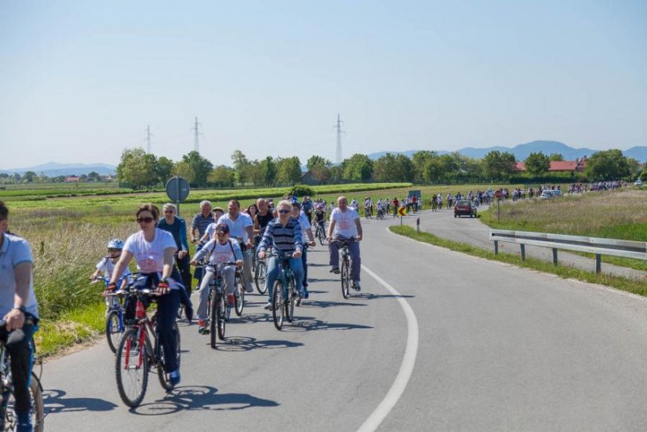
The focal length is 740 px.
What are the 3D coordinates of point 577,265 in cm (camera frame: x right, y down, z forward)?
(792, 155, 2298)

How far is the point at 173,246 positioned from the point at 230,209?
599cm

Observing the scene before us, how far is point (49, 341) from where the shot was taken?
32.1 ft

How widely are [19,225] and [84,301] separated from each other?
27.8m

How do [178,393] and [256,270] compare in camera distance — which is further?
[256,270]

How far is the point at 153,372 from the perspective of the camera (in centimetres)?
815

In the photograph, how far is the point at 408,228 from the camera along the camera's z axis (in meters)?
42.4

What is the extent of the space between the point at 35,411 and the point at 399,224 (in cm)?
4645

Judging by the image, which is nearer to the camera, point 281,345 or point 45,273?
point 281,345

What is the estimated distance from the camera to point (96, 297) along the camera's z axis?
14039mm

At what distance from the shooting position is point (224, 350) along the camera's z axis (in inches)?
366

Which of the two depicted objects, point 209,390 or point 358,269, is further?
point 358,269

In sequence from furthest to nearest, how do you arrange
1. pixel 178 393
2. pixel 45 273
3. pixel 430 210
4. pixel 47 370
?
pixel 430 210, pixel 45 273, pixel 47 370, pixel 178 393

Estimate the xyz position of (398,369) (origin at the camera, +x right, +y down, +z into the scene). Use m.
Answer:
(0.80, 1.64, 7.89)

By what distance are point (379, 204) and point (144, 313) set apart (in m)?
55.8

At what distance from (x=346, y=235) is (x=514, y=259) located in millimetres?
8674

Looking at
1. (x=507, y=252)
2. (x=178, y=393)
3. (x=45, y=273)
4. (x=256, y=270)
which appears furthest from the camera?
(x=507, y=252)

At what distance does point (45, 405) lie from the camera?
6793mm

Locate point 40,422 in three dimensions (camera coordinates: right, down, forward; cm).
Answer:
(-204, 149, 530)

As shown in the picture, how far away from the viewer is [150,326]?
7086mm

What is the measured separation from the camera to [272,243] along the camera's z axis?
39.3ft

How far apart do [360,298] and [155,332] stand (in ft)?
24.3

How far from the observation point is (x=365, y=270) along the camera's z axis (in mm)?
19906
